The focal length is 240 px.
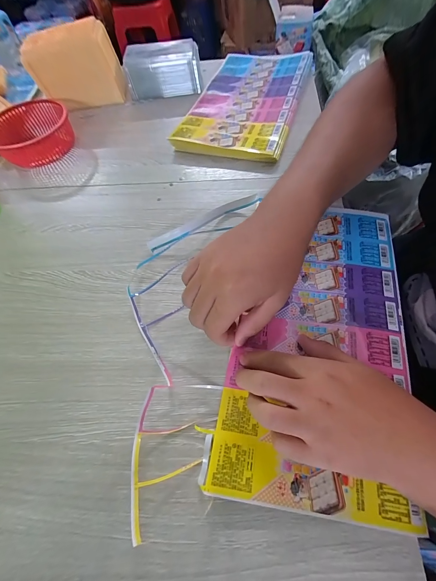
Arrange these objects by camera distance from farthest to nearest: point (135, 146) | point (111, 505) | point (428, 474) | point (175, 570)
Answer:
point (135, 146), point (111, 505), point (175, 570), point (428, 474)

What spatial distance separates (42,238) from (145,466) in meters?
0.333

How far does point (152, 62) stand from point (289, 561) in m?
0.717

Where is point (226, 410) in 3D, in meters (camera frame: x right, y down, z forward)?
(0.010, 0.112, 0.215)

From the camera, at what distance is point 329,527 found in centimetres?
16.6

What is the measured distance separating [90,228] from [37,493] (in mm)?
305

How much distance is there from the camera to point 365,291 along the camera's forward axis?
0.258 meters

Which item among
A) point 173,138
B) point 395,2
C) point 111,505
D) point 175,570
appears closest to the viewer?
point 175,570

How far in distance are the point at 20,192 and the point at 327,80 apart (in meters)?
0.666

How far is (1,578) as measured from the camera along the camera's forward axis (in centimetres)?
18.3

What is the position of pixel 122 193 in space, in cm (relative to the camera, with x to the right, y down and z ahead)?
(-13.8, -14.1, 39.7)

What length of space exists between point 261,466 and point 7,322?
32.4cm

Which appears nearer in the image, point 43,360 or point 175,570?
point 175,570

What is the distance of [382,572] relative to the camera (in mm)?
148

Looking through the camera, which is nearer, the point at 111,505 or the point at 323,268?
the point at 111,505

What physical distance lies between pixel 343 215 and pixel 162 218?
0.242 metres

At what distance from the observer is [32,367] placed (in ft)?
0.895

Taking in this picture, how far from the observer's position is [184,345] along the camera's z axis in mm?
259

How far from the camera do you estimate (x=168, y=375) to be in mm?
245

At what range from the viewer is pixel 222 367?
242mm

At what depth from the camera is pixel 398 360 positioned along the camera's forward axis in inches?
8.69

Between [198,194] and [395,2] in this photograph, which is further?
[395,2]

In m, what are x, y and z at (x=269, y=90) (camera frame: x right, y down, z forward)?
(0.101, -0.360, 0.473)
